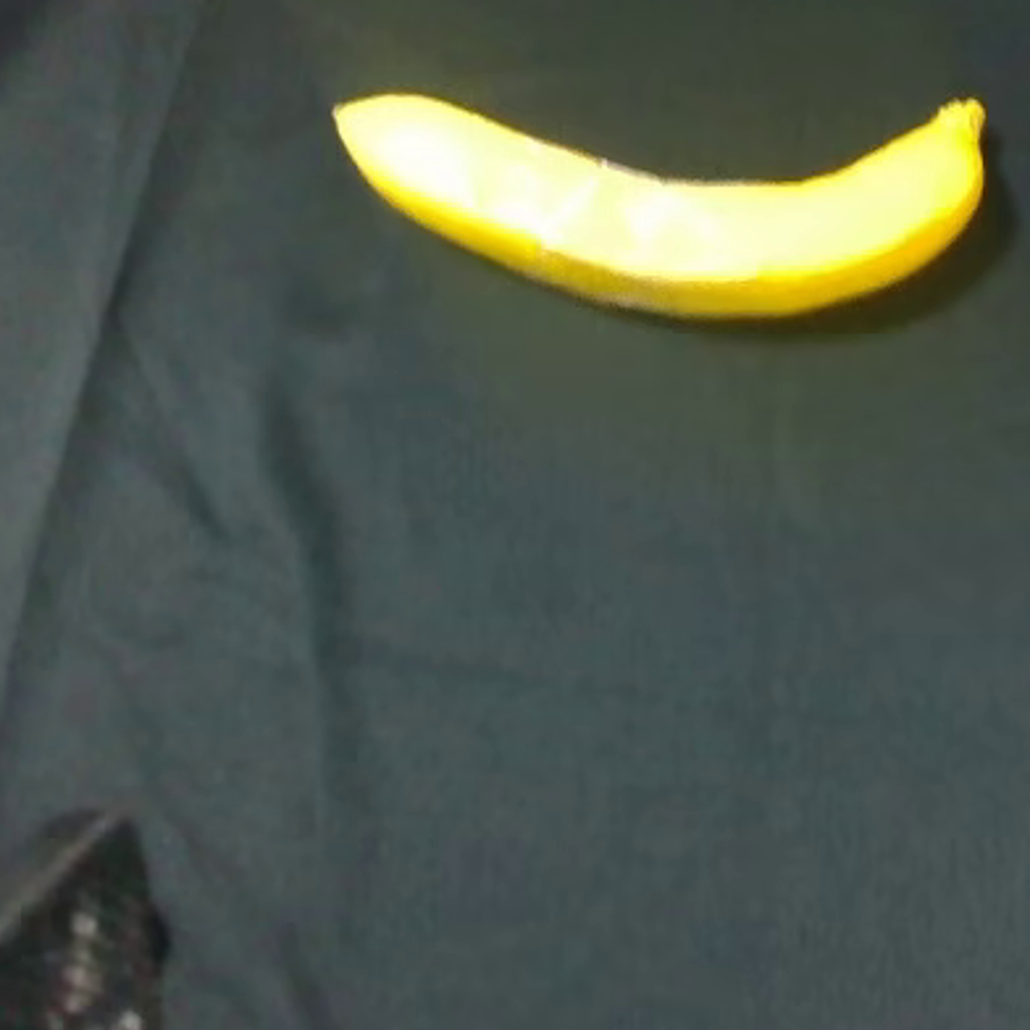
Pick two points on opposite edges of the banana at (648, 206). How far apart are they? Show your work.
True size ≈ 16.8 cm
Endpoints: (389, 204), (972, 210)
Size in pixels = √((972 - 389)² + (210 - 204)²) = 583 px
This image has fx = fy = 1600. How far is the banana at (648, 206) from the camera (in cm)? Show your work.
Distance = focal length × true size / size in pixels = 1600 × 16.8 / 583 = 46.1 cm
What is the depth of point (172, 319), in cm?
46.9
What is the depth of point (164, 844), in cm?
41.3
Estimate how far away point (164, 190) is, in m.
0.49
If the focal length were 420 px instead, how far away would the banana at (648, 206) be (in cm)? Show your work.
Distance = focal length × true size / size in pixels = 420 × 16.8 / 583 = 12.1 cm
